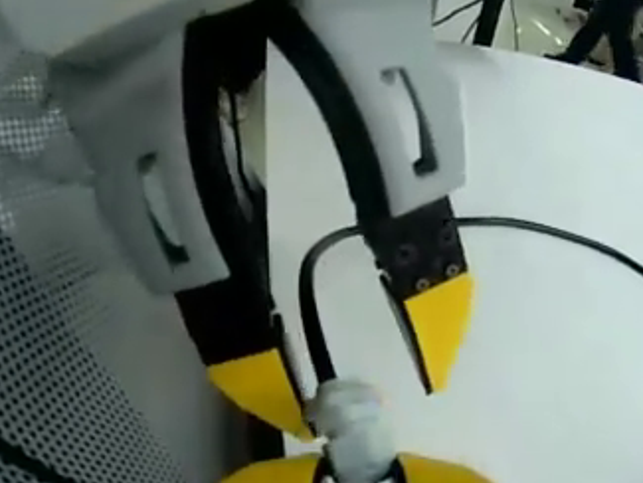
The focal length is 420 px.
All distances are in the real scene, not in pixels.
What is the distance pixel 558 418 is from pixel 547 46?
3263 millimetres

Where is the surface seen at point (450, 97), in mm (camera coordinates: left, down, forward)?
(-28, -33, 88)

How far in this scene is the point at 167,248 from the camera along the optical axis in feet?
0.304

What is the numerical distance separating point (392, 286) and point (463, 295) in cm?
2.0

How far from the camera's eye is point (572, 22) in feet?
10.416

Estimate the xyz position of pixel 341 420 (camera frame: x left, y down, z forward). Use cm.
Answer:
(-0.5, 4.8, 10.6)

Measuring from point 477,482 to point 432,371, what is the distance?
0.040 meters

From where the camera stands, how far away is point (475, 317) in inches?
10.03

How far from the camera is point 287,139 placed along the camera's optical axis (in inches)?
14.29

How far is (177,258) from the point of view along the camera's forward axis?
94mm

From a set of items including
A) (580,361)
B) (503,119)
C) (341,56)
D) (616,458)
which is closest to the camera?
(341,56)

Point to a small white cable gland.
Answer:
(351, 434)

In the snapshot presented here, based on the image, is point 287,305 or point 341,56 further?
point 287,305

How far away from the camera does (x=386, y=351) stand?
0.238 m

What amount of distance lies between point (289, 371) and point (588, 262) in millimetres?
290

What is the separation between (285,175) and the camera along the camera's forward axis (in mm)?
332

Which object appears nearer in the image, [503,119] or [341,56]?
[341,56]

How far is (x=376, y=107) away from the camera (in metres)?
0.086
